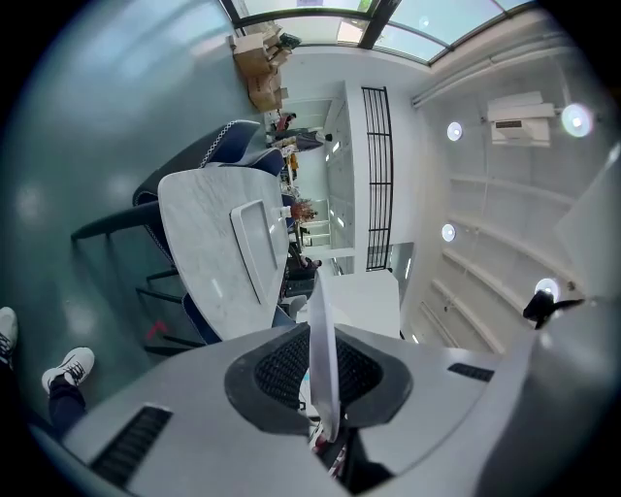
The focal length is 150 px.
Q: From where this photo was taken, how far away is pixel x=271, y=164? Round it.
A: It's about 84 centimeters away.
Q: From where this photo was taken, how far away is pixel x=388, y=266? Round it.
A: It's about 521 centimeters away.
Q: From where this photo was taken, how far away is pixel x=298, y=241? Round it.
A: It's about 343 centimeters away.
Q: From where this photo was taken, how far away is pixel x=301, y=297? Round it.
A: It's about 182 centimeters away.
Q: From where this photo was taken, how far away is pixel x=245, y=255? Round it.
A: It's about 44 centimeters away.
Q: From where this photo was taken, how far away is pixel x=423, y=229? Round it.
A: It's about 429 centimeters away.
